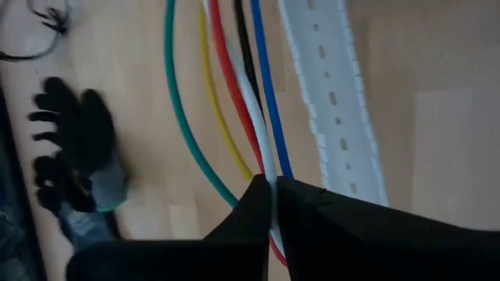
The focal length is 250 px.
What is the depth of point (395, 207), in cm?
26.9
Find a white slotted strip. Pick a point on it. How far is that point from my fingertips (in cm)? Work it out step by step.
Where the fingertips would meet: at (275, 186), depth ≈ 11.0 cm
White slotted strip: at (315, 19), depth ≈ 25.9 cm
Ahead = object depth − fingertip depth = 25.9 − 11.0 = 14.9 cm
Right of the fingertips ≈ 5.5 cm
Down from the fingertips ≈ -14.6 cm
Straight-line distance = √(ahead² + right² + down²) = √(14.9² + 5.5² + (-14.6)²) = 21.6 cm
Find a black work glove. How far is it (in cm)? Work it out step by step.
Position in the image: (83, 133)
Opposite edges: (64, 158), (110, 116)
Size in the image = √((110 − 64)² + (158 − 116)²) = 62 px
Real size ≈ 7.9 cm
Distance from the camera = focal length × real size / size in the image = 250 × 7.9 / 62 = 31.9 cm
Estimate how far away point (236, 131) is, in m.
0.308
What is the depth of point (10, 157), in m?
0.432
